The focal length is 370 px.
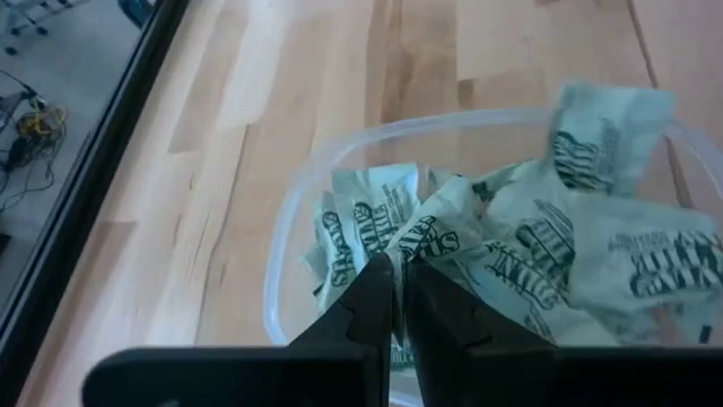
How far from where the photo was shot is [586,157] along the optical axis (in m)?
0.114

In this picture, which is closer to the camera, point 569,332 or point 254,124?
point 569,332

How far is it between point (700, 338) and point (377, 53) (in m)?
0.210

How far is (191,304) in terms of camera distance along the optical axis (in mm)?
208

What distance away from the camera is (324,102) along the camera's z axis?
0.236m

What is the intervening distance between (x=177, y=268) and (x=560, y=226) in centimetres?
21.0

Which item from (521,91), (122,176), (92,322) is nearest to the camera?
(521,91)

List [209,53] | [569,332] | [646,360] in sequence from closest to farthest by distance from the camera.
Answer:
[646,360], [569,332], [209,53]

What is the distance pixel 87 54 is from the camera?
2.610m

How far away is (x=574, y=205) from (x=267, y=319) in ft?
0.483

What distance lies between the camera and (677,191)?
14.0 cm

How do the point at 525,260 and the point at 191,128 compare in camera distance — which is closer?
the point at 525,260

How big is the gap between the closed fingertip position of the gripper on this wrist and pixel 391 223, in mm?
22

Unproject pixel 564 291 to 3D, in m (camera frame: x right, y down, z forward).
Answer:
(0.057, 0.024, 0.104)

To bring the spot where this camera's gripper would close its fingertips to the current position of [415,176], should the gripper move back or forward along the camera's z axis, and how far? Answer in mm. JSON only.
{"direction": "forward", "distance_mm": 20}

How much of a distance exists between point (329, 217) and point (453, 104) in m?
0.105

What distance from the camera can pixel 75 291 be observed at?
0.824 feet

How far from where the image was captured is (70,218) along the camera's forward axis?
0.267 metres

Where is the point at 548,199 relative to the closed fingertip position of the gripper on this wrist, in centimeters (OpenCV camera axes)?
(4.9, -2.1, 0.7)

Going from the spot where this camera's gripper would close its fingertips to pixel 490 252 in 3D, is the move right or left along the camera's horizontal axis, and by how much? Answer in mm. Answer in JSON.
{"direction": "right", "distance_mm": 27}

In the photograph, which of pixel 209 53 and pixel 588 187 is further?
pixel 209 53

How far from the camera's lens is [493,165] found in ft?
0.572

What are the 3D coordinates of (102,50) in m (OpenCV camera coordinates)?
(-1.849, -1.103, 2.551)

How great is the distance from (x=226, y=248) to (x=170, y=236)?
0.051 meters

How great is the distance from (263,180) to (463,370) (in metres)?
0.192

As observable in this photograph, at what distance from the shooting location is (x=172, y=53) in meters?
0.339

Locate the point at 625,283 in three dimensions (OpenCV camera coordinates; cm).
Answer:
(7.1, 2.1, 9.9)
